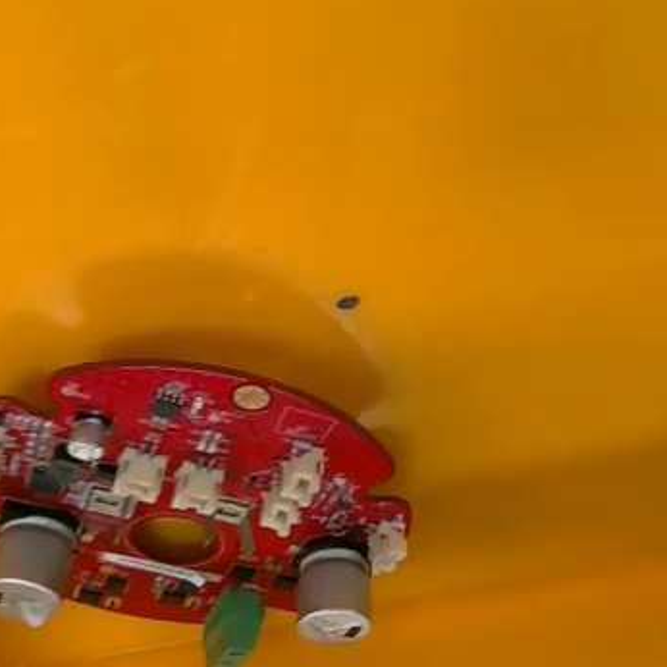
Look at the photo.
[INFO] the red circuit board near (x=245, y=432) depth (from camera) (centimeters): 14.0
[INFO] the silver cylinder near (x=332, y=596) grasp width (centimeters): 1.5
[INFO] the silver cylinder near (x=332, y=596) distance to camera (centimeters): 15.5
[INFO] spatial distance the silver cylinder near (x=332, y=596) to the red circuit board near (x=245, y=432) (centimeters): 4.1
